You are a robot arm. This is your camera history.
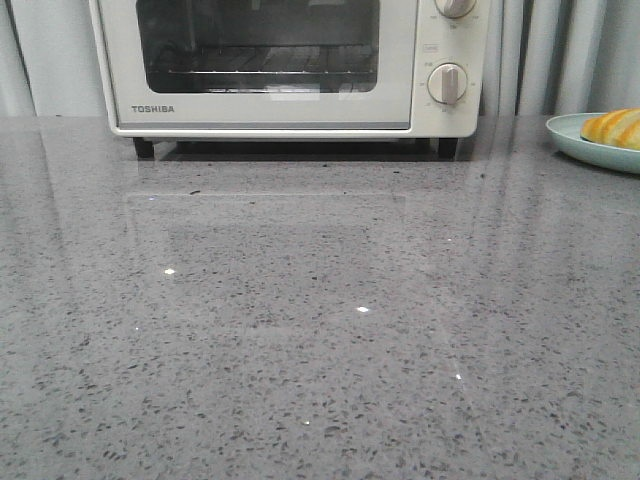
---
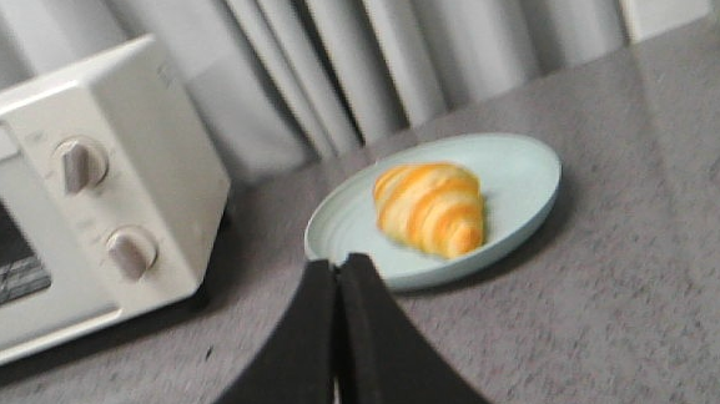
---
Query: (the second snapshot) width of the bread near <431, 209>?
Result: 0.082m
